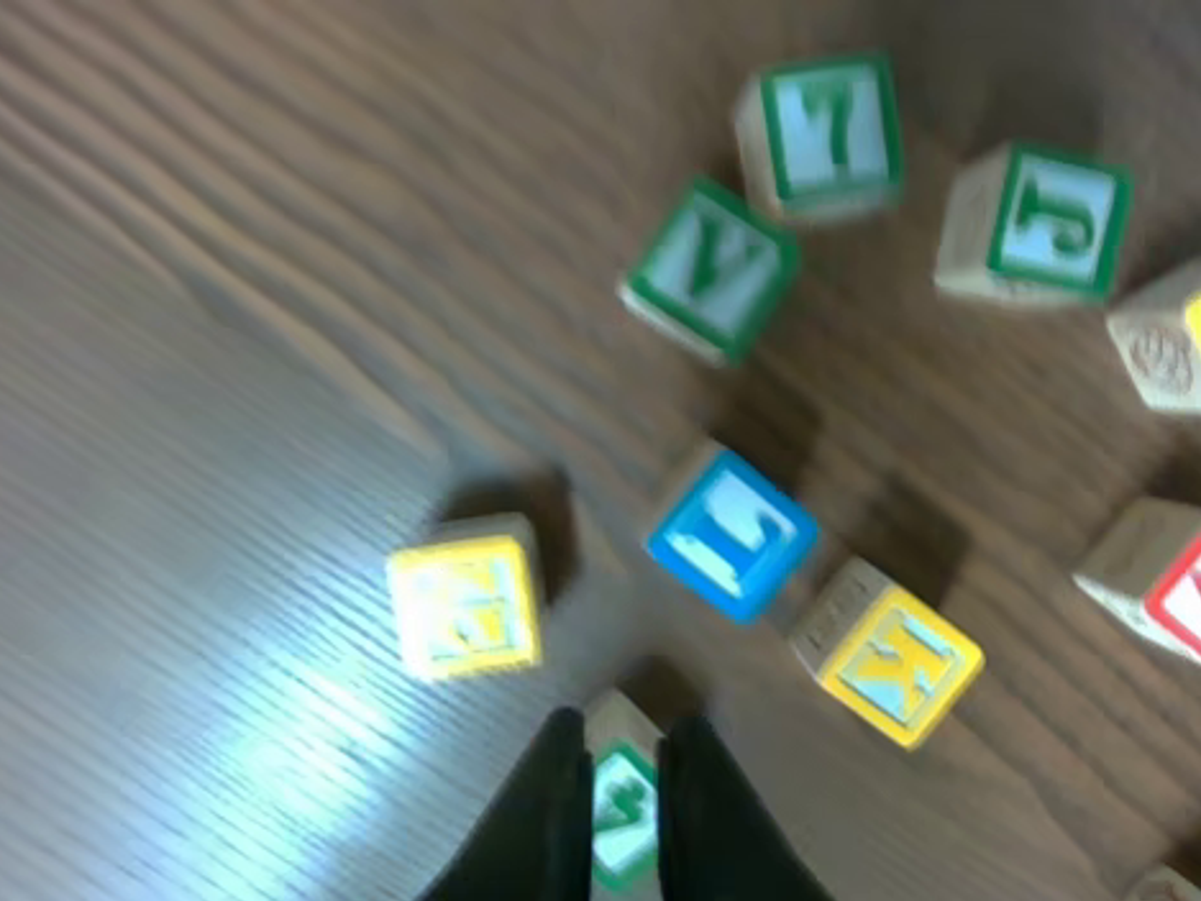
1. Moving the green-lettered cube seen at (1035,221) away from the photo's centre by pulling: which side is the puller on, right or left?
right
2. If the yellow-faced cube seen at (467,592) is tapped gently on its left side as the camera sees it, so it shifts a bit, are the green-lettered cube seen at (1035,221) and the yellow-faced cube seen at (467,592) closer together or further apart afterwards?
closer together
3. If you stuck a marker halfway between the blue-edged block seen at (733,536) and the yellow-faced cube seen at (467,592), which side of the marker would the blue-edged block seen at (733,536) be on, left or right?
right
4. If the photo were rotated 90 degrees clockwise, which would be further left: the green-lettered cube seen at (1035,221) or the yellow-faced cube seen at (467,592)?
the yellow-faced cube
